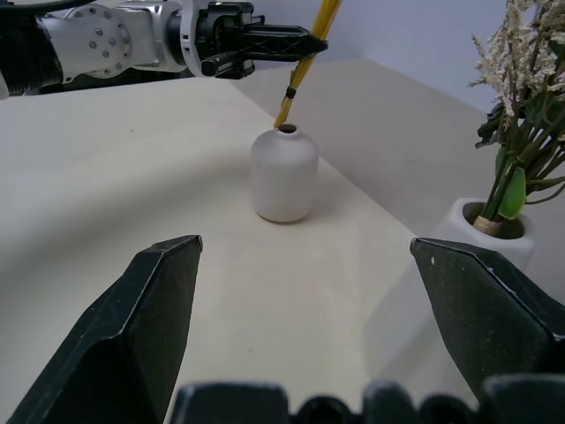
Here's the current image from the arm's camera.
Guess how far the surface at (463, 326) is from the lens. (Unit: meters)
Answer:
0.08 meters
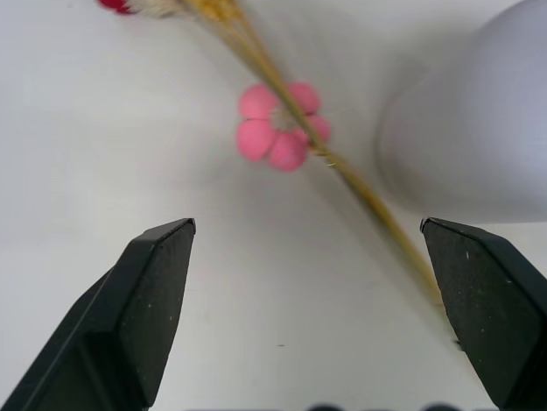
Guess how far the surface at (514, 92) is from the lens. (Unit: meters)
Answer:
0.10 meters
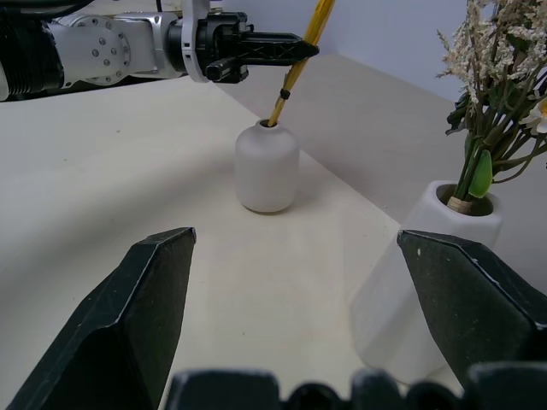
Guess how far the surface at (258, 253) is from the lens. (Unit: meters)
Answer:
0.34 meters
